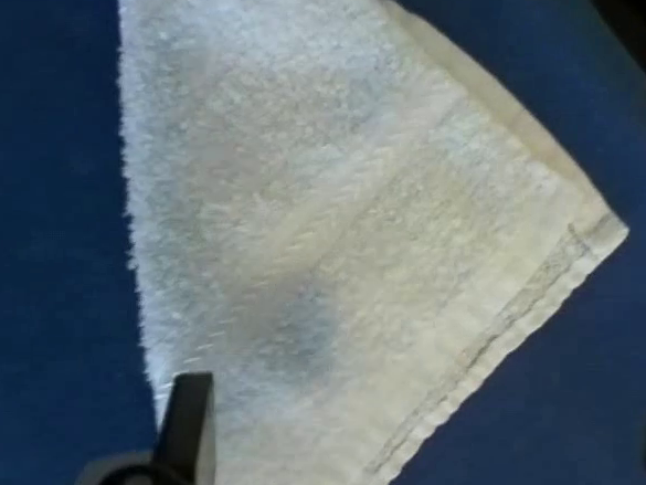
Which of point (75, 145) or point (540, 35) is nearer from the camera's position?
point (75, 145)

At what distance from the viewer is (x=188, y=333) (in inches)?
10.61

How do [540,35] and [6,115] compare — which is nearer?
[6,115]

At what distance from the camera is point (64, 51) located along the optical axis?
268mm

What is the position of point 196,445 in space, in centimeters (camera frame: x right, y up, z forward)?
(-2.0, -3.2, 12.6)

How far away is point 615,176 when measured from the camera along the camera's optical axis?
0.952 feet

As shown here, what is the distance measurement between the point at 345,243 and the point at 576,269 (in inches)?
3.23

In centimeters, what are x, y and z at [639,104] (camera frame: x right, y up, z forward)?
(11.0, 4.8, 29.2)

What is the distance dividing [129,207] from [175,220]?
0.016 m

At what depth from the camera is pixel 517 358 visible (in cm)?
28.6

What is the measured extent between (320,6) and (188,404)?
0.583 feet

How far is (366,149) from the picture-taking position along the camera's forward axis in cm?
28.0

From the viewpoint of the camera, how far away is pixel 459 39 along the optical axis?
286mm

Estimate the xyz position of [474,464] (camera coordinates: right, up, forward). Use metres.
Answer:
(0.053, -0.079, 0.284)

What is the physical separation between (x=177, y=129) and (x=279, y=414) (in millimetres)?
102

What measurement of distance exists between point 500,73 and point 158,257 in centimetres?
13.3

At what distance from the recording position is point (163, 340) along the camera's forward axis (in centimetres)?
26.8

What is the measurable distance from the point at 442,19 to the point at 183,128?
3.78 inches

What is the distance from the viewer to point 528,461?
11.26 inches

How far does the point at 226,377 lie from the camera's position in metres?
0.271

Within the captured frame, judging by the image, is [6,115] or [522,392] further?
[522,392]
